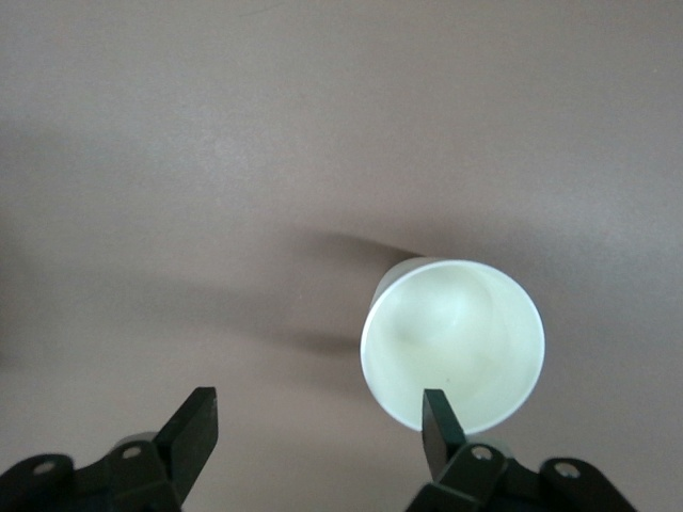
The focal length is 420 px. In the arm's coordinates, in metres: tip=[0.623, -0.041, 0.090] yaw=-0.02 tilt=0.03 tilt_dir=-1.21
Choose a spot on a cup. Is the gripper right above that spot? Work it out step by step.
Cup: pixel (454, 328)
Going straight down, the gripper lands at: (326, 341)
Gap right in the picture ≈ 0.078 m
Gap up in the picture ≈ 0.009 m
Picture right, in the arm's axes = (cos(yaw), sin(yaw)) = (cos(-0.02), sin(-0.02)) = (1.000, -0.020)
Picture up, in the arm's axes = (-sin(yaw), cos(yaw)) = (0.020, 1.000)
Move = gap right * picture right + gap up * picture up = 0.078 * (1.000, -0.020) + 0.009 * (0.020, 1.000) = (0.078, 0.007) m
New position = tip + move = (0.623, -0.041) + (0.078, 0.007) = (0.701, -0.034) m
Distance to move = sqrt(0.078^2 + 0.007^2) = 0.078 m
Lined up (within 0.02 m)? 0.078 >= 0.02, so no
